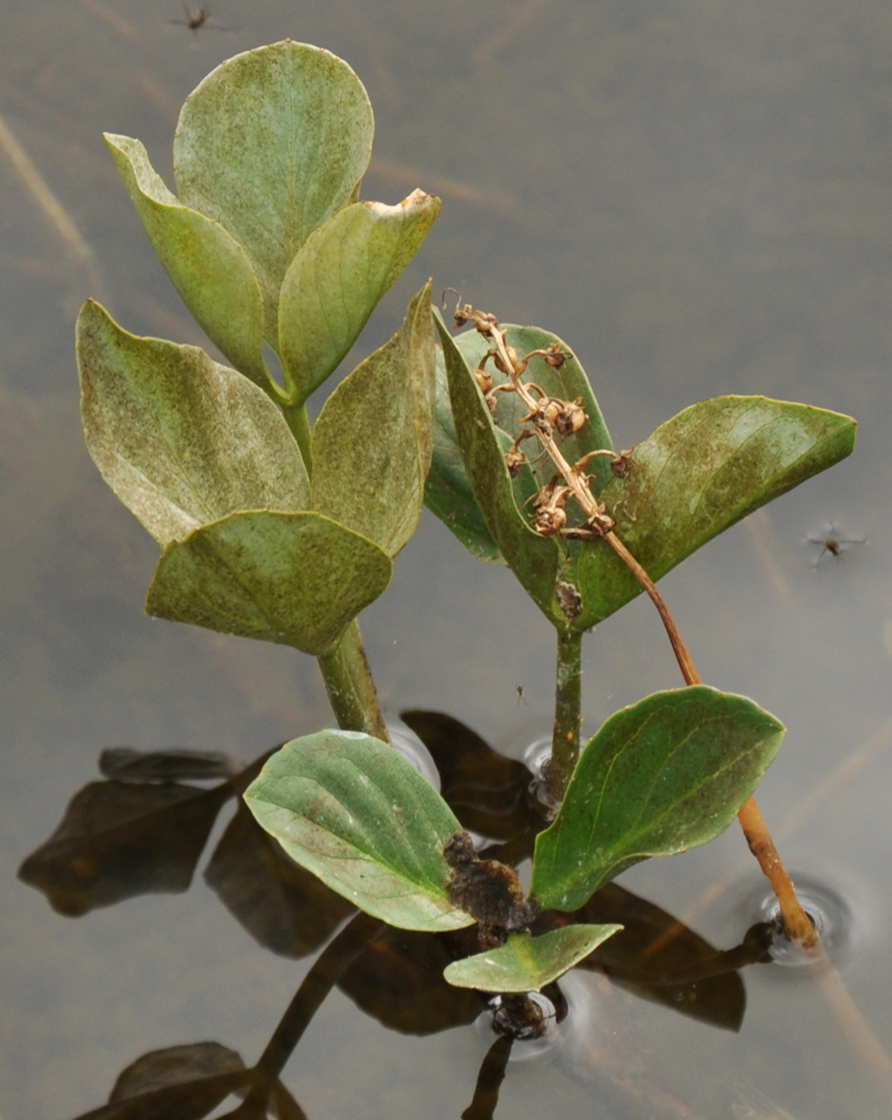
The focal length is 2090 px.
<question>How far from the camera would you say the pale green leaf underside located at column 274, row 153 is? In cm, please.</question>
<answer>40</answer>
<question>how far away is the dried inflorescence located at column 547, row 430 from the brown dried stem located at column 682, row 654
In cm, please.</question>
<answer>5</answer>
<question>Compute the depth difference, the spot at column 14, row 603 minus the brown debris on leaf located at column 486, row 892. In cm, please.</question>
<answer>9</answer>
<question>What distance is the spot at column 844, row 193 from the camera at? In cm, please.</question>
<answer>52</answer>
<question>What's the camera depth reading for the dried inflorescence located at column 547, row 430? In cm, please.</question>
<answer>37</answer>
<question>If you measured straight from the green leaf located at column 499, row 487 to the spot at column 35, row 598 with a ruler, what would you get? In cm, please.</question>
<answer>15</answer>
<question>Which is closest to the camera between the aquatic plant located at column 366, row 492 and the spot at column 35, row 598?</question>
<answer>aquatic plant located at column 366, row 492</answer>
